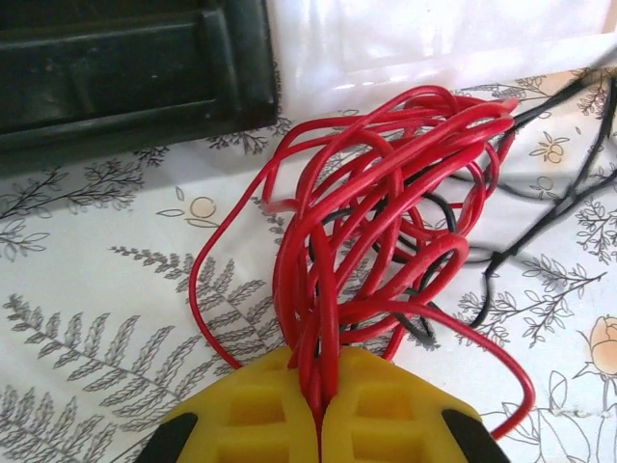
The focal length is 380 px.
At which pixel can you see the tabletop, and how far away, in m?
[97,319], 0.102 m

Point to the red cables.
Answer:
(386, 222)

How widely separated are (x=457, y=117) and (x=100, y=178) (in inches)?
4.05

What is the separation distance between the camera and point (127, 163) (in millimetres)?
118

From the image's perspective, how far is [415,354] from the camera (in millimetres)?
109

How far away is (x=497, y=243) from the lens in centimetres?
12.5

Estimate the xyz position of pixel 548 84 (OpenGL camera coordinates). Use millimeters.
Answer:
(96, 60, -151)

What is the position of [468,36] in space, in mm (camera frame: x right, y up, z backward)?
(43, 54, -103)

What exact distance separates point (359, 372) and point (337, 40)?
0.252 feet

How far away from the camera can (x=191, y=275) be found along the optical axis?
108 mm

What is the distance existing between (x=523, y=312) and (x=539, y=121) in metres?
0.077

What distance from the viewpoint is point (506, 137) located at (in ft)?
0.451

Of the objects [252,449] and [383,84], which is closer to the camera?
[252,449]

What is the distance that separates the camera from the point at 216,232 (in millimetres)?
113

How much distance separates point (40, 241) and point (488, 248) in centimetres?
13.7

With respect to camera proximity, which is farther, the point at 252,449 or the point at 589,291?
the point at 589,291

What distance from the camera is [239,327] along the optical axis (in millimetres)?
106

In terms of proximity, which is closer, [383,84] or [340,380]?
[340,380]

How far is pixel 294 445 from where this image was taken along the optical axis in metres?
0.056
